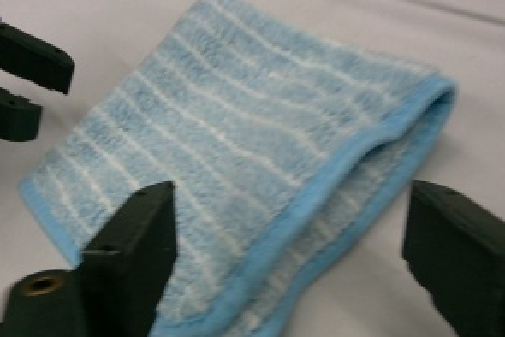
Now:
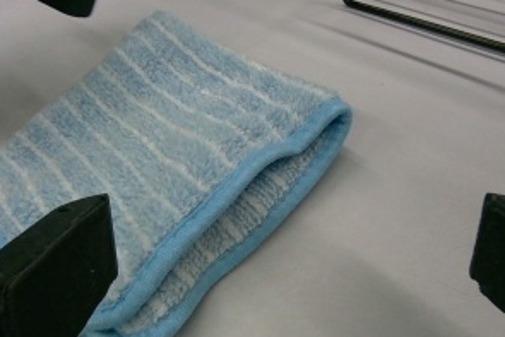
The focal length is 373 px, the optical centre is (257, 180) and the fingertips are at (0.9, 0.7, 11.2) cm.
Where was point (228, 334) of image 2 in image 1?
out of view
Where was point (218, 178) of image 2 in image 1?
[310, 171]
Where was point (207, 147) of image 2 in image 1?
[292, 136]
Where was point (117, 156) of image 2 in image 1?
[184, 149]
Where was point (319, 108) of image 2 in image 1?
[418, 87]
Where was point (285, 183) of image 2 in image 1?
[379, 174]
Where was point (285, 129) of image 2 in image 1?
[377, 112]
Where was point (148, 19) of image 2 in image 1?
out of view
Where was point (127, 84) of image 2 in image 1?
[186, 71]
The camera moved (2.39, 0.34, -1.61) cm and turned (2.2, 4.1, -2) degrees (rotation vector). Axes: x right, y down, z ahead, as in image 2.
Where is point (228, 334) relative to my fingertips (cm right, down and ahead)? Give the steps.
In image 1: out of view, so can't triangulate
Depth ≈ 14.1 cm
Right of the camera = (x - centre x) × depth / focal length = (228 - 257) × 14.1 / 373 = -1.1 cm
Down from the camera = (y - centre y) × depth / focal length = (334 - 180) × 14.1 / 373 = 5.8 cm
From the fingertips = (right, down, depth) - fingertips = (-1.1, 5.8, 14.1) - (0.9, 0.7, 11.2) = (-2.0, 5.1, 2.9) cm
If I closed now, would that point be between the fingertips? no
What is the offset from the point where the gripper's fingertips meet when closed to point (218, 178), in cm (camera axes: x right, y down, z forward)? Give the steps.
In image 1: (310, 171)
Lens distortion: small
Without the rotation = (310, 171) rotated by (-2.2, -4.1, 2) degrees = (283, 187)
Parallax in x = 283 - 218 = 65 px
Pixels from centre = 283 - 257 = 26 px
Depth = (focal length × move right - pixels from centre × move ahead) / parallax = (373 × 2.39 - 26 × (-1.61)) / 65 = (891.47 - (-41.86)) / 65 = 933.33 / 65 = 14.4 cm
Right of the camera = (x - centre x) × depth / focal length = (218 - 257) × 14.4 / 373 = -1.5 cm
Down from the camera = (y - centre y) × depth / focal length = (178 - 180) × 14.4 / 373 = -0.1 cm
From the fingertips = (right, down, depth) - fingertips = (-1.5, -0.1, 14.4) - (0.9, 0.7, 11.2) = (-2.4, -0.8, 3.2) cm
If I closed now, would that point be between the fingertips? no
